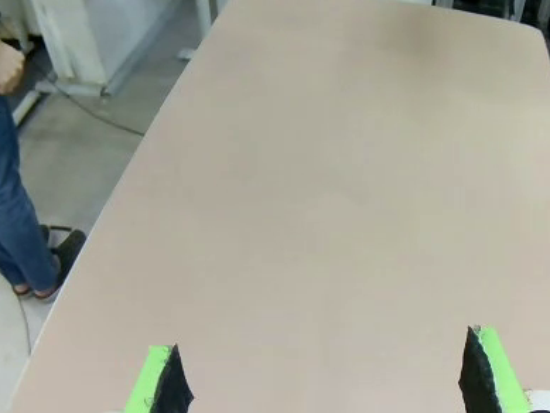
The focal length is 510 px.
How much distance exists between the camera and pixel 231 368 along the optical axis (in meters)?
0.490

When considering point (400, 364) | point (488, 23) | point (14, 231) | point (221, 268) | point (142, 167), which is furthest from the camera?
point (14, 231)

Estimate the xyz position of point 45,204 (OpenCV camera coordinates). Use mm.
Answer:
(-870, -5, 1823)

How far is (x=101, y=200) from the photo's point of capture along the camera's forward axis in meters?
1.826

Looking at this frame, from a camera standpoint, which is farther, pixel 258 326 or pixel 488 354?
pixel 258 326

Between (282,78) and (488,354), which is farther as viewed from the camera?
(282,78)

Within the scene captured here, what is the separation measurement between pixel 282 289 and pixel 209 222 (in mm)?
124

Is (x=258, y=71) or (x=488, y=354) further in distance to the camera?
(x=258, y=71)

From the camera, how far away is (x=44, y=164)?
1.960 metres

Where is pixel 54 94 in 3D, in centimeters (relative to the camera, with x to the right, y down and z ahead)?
(-104.9, -52.8, 224.9)

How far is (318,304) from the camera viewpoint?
1.748 feet

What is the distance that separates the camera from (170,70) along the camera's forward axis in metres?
2.317

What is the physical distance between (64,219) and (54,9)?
871mm

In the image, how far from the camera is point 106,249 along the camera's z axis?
0.583m

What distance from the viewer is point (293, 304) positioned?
21.01 inches

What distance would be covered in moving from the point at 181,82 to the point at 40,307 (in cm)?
112.4

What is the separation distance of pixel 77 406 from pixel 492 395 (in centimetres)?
46.5

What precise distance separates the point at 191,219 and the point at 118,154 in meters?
1.482

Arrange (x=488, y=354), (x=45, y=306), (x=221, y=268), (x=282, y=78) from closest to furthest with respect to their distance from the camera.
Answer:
(x=488, y=354) → (x=221, y=268) → (x=282, y=78) → (x=45, y=306)

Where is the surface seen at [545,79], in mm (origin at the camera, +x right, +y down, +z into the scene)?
(460, -215, 776)

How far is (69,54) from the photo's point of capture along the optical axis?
81.63 inches

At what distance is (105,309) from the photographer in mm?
534

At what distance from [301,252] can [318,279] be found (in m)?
0.040
